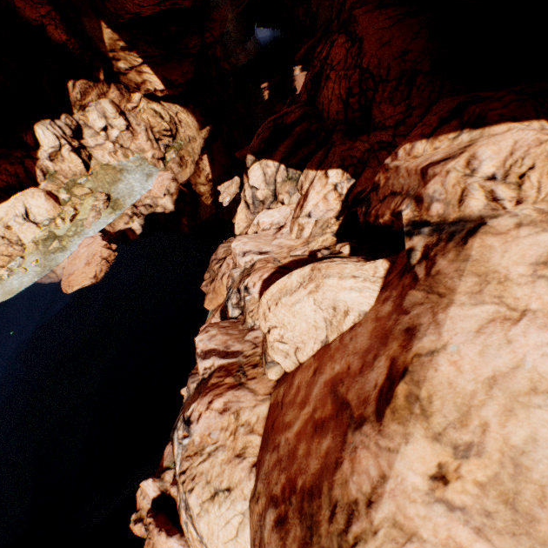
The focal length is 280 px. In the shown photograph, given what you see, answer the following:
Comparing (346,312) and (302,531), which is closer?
(302,531)

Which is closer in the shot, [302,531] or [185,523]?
[302,531]

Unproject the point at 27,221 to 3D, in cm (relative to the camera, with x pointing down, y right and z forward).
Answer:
(-418, -1961, 2218)

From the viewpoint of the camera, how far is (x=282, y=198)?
1297cm

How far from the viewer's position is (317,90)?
12.7 metres

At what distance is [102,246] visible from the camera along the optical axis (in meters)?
20.4

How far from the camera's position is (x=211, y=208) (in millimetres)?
21336

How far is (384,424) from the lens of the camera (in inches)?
124

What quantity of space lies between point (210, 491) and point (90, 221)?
24.7 meters

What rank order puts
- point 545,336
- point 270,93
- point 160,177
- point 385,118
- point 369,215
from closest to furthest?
point 545,336 < point 369,215 < point 385,118 < point 160,177 < point 270,93

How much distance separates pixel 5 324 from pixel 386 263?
24.4m

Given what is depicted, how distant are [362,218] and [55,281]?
72.8ft

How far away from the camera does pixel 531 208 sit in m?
3.89

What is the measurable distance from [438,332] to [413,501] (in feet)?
5.80

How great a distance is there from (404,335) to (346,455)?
1663mm

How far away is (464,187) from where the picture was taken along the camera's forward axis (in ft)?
14.5

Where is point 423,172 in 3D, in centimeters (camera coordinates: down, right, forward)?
(-194, 287, 533)

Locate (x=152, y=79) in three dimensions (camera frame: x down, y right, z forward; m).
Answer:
(-17.84, -11.12, 25.58)

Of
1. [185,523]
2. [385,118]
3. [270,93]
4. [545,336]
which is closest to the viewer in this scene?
[545,336]

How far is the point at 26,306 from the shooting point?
1934 cm

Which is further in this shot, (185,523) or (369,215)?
(369,215)

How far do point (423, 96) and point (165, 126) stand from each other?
83.5 feet

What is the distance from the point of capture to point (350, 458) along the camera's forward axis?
3.19m
